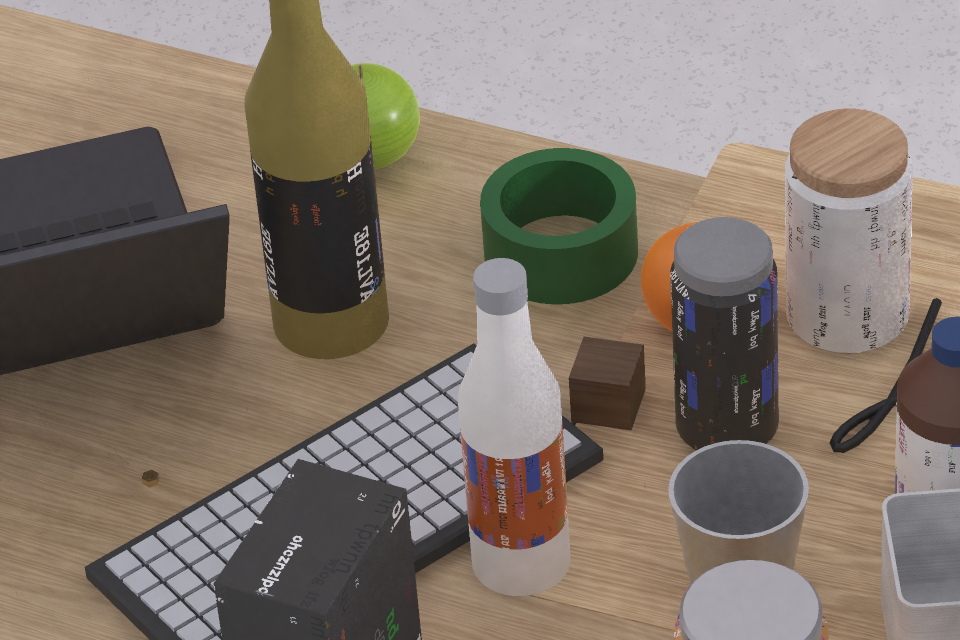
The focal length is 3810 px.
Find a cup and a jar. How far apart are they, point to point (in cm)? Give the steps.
Cup: pixel (738, 505), depth ~ 227.9 cm
Jar: pixel (725, 333), depth ~ 229.2 cm
Offset in the image plane ~ 10.3 cm
Depth offset = 229.2 - 227.9 = 1.3 cm
Distance = sqrt(offset in the image plane**2 + depth offset**2) = sqrt(10.3**2 + 1.3**2) = 10.4 cm
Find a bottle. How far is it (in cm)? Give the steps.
Location: (512, 444)
Edges: (460, 431), (561, 422)
Size in the image = sqrt((561 - 460)**2 + (431 - 422)**2) = 101 px
Real size ~ 5.9 cm
Distance = focal length * real size / size in the image = 3810 * 5.9 / 101 = 222.6 cm
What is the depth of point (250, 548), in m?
2.112
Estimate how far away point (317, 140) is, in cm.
233.9
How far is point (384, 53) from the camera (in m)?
3.709
